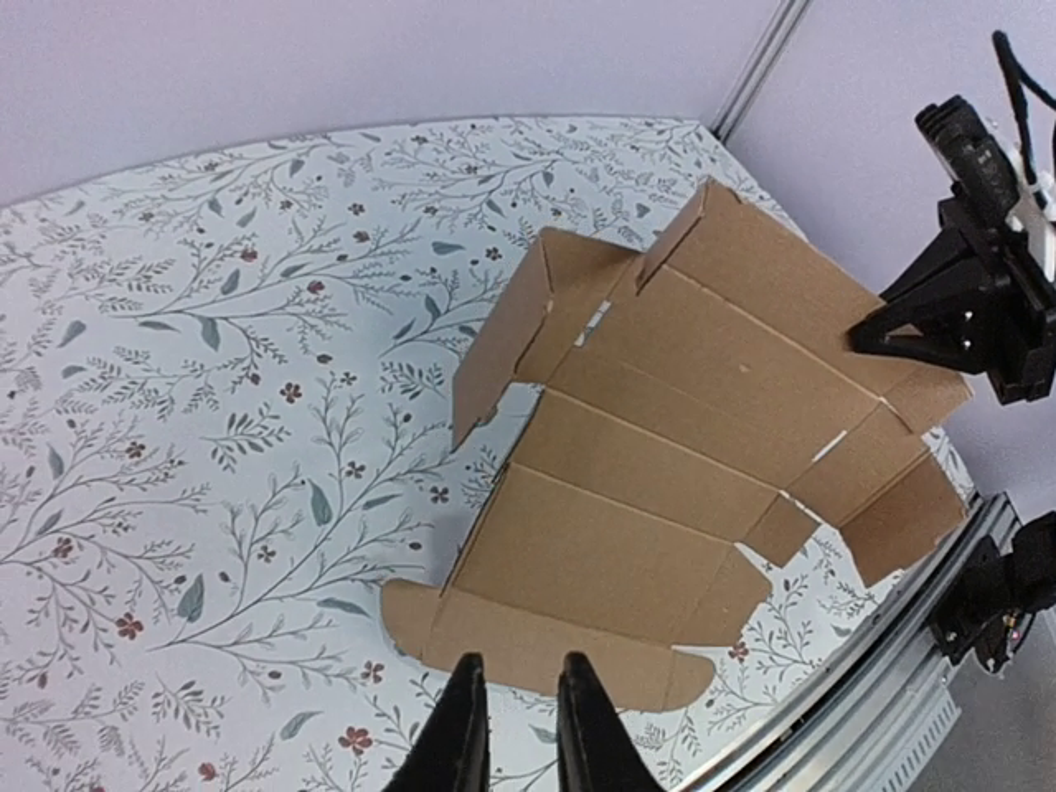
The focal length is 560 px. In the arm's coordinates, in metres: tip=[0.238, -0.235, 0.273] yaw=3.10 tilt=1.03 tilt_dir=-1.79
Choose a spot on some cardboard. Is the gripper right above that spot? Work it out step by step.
Cardboard: at (710, 416)
Spot straight below the gripper: (400, 696)
Gap right in the image: about 0.133 m
Gap up in the image: about 0.137 m
Image right, in the arm's axes = (cos(yaw), sin(yaw)) = (cos(3.10), sin(3.10)) = (-0.999, 0.042)
Image up, in the arm's axes = (-sin(yaw), cos(yaw)) = (-0.042, -0.999)
Move = gap right * image right + gap up * image up = 0.133 * (-0.999, 0.042) + 0.137 * (-0.042, -0.999) = (-0.139, -0.131) m
Goal = tip + move = (0.238, -0.235) + (-0.139, -0.131) = (0.099, -0.366) m
Length of the move = sqrt((-0.139)^2 + (-0.131)^2) = 0.191 m
Lined up (within 0.02 m)? 0.191 >= 0.02, so no
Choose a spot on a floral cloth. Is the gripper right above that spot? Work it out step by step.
Floral cloth: at (236, 325)
Spot straight below the gripper: (400, 696)
Gap right in the image: about -0.164 m
Gap up in the image: about 0.260 m
Image right, in the arm's axes = (cos(yaw), sin(yaw)) = (cos(3.10), sin(3.10)) = (-0.999, 0.042)
Image up, in the arm's axes = (-sin(yaw), cos(yaw)) = (-0.042, -0.999)
Move = gap right * image right + gap up * image up = -0.164 * (-0.999, 0.042) + 0.260 * (-0.042, -0.999) = (0.153, -0.267) m
Goal = tip + move = (0.238, -0.235) + (0.153, -0.267) = (0.391, -0.502) m
Length of the move = sqrt(0.153^2 + (-0.267)^2) = 0.308 m
Lined up (within 0.02 m)? 0.308 >= 0.02, so no
